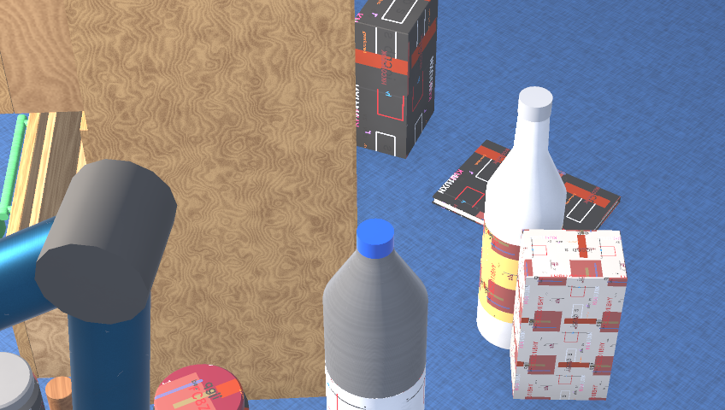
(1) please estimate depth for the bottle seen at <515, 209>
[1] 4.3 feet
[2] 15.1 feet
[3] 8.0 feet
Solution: [1] 4.3 feet
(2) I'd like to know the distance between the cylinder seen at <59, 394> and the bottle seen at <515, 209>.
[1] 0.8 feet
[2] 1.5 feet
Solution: [2] 1.5 feet
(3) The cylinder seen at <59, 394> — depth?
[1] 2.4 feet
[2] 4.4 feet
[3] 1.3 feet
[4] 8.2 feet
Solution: [2] 4.4 feet
